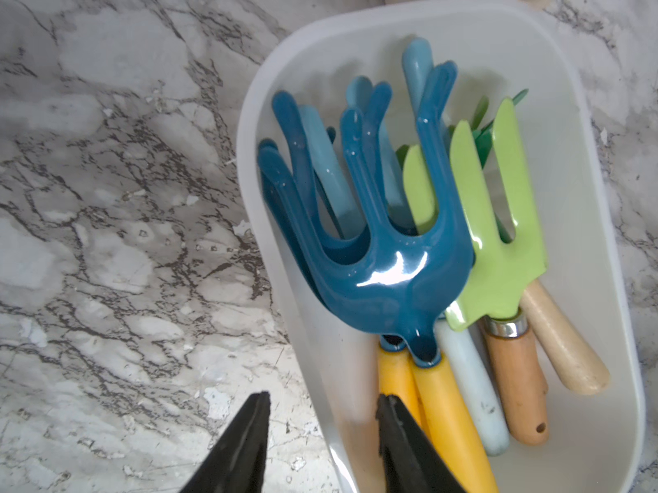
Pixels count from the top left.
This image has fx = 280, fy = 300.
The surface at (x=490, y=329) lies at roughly 14.8 cm from the camera.
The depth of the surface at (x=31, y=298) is 12.3 cm.
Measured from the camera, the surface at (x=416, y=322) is 12.0 cm away.
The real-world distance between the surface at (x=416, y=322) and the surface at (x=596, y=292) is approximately 10.1 cm.
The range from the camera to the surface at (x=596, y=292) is 14.3 cm.
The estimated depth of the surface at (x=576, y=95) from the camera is 12.9 cm.
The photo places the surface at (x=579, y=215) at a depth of 14.2 cm.
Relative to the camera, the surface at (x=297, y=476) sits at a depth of 15.9 cm.
